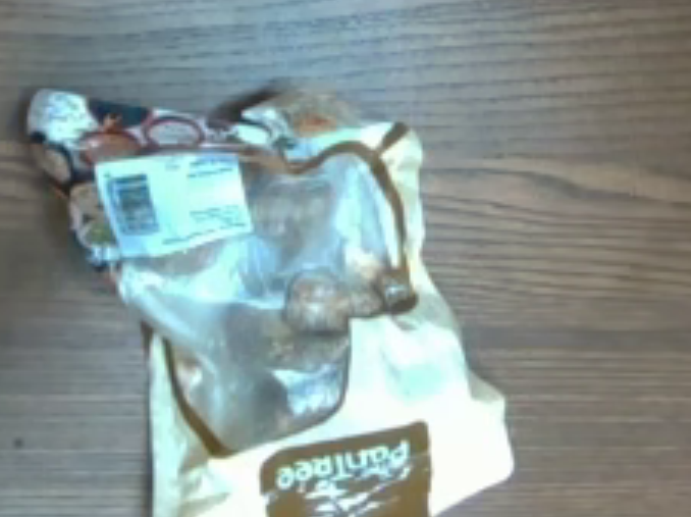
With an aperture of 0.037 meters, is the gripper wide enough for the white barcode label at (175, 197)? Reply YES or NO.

NO.

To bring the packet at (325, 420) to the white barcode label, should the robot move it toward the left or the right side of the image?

Left.

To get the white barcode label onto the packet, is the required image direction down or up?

Down.

